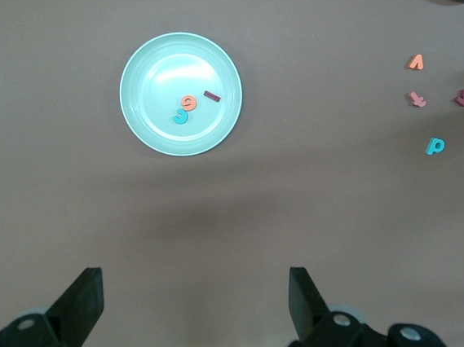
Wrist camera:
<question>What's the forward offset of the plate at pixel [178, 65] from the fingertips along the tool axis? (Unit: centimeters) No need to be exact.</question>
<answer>roughly 37 cm</answer>
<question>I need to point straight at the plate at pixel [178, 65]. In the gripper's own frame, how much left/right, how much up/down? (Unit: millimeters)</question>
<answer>left: 53 mm, up: 178 mm</answer>
